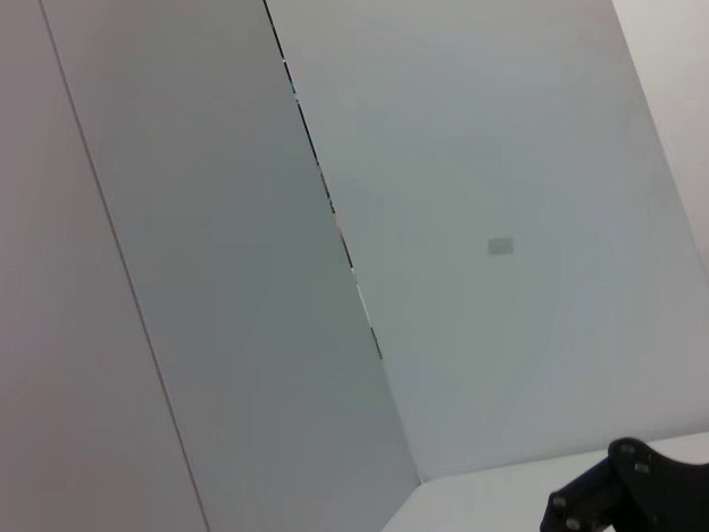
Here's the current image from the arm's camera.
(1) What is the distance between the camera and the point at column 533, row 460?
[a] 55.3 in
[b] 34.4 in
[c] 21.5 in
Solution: b
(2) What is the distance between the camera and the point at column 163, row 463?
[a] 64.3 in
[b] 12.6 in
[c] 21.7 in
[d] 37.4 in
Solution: c
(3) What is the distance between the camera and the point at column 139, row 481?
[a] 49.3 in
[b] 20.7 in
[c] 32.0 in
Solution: b
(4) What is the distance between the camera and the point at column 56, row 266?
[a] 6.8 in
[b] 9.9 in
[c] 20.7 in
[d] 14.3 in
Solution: c
